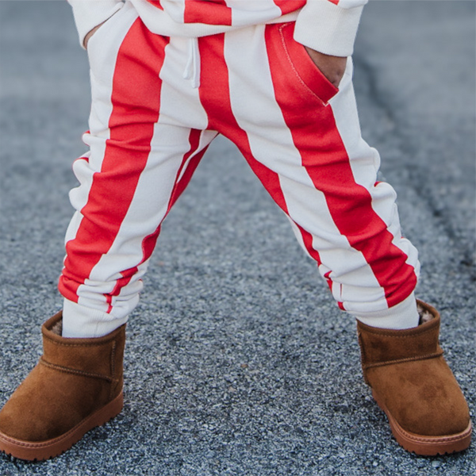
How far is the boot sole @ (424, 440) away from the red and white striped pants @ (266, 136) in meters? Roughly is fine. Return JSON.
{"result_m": 0.4}

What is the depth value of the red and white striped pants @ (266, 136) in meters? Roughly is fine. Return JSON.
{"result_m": 1.1}

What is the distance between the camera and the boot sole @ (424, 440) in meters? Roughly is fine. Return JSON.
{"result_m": 1.2}

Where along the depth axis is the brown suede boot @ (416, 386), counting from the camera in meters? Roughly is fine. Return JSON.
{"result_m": 1.2}

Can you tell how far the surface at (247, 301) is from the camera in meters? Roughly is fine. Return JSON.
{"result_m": 1.5}

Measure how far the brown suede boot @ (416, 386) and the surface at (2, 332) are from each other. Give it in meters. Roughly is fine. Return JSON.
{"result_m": 0.5}

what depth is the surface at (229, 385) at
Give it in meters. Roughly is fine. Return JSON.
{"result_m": 1.3}

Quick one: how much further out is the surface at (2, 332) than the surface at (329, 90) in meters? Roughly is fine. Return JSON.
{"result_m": 0.4}

